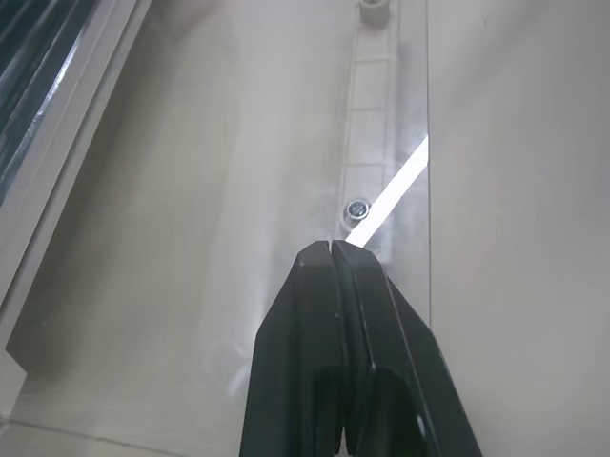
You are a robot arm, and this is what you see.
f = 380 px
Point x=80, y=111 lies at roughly 0.127 m from the camera.
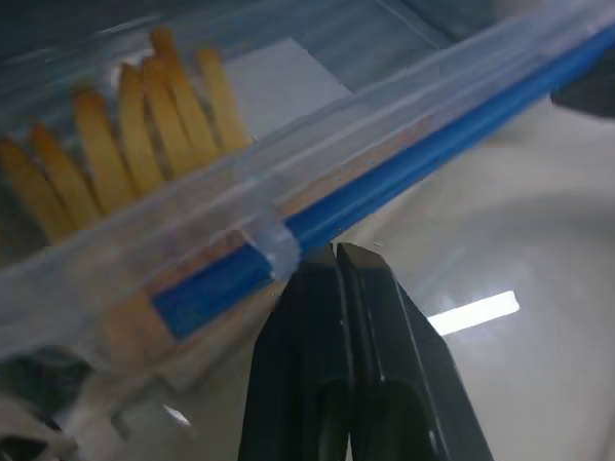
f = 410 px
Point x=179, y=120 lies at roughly 0.123 m from the camera.
